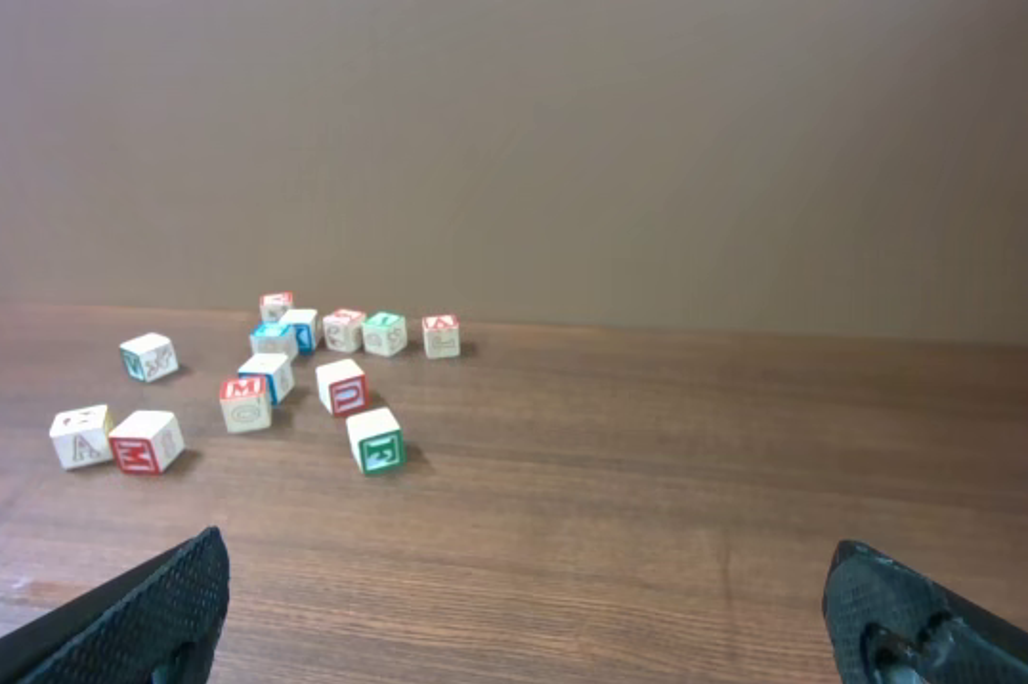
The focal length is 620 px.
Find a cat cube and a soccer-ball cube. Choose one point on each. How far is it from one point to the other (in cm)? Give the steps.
Cat cube: pixel (148, 442), depth ≈ 40.5 cm
Soccer-ball cube: pixel (339, 375), depth ≈ 47.9 cm
Offset in the image plane ≈ 11.2 cm
Depth offset = 47.9 - 40.5 = 7.4 cm
Straight-line distance = √(offset in the image plane² + depth offset²) = √(11.2² + 7.4²) = 13.4 cm
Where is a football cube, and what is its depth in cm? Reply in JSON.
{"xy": [148, 354], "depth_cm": 52.2}
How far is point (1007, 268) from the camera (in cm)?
56.2
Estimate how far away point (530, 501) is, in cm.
39.1
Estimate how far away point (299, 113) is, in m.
0.576
